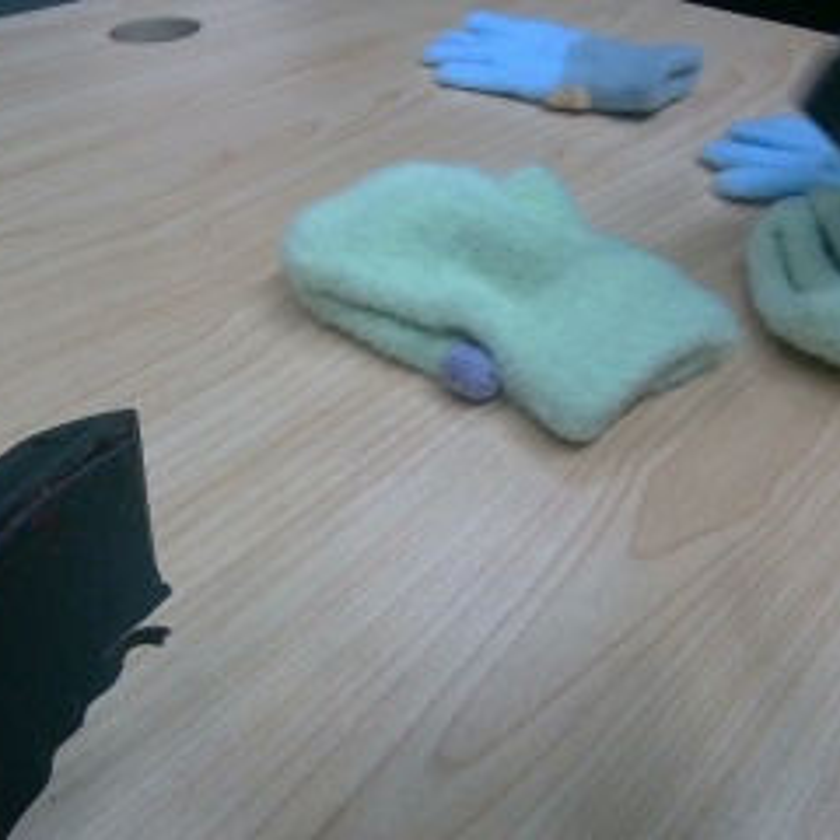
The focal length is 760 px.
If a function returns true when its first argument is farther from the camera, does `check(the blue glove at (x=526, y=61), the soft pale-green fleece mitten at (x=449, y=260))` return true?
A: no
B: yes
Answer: B
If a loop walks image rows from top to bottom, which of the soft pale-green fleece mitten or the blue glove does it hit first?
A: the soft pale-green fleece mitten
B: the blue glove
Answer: B
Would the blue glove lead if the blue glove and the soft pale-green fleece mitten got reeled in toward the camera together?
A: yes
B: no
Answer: B
